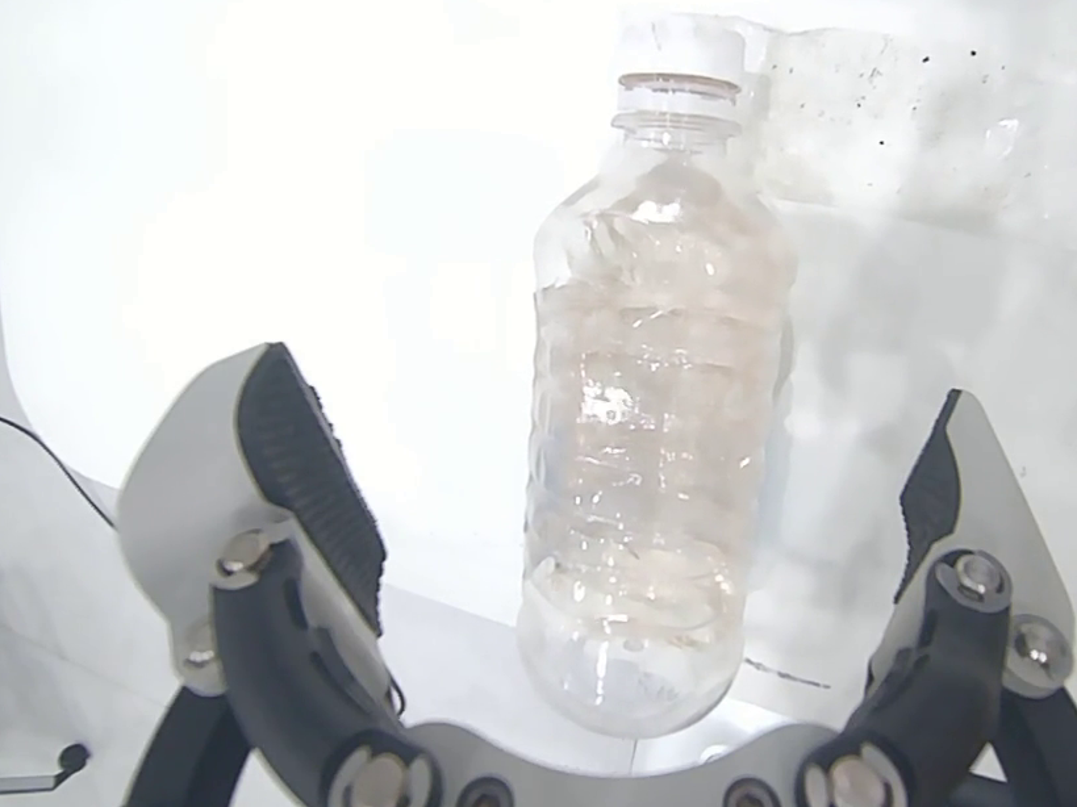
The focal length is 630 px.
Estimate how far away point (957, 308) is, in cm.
17.8
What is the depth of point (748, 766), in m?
0.062
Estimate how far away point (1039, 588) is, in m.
0.088
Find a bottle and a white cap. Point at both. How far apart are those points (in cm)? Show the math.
Bottle: pixel (663, 266), depth ≈ 13.3 cm
White cap: pixel (675, 44), depth ≈ 13.7 cm
Difference in the image plane ≈ 5.0 cm
Depth difference = 13.7 - 13.3 = 0.4 cm
Total distance = √(difference in the image plane² + depth difference²) = √(5.0² + 0.4²) = 5.0 cm
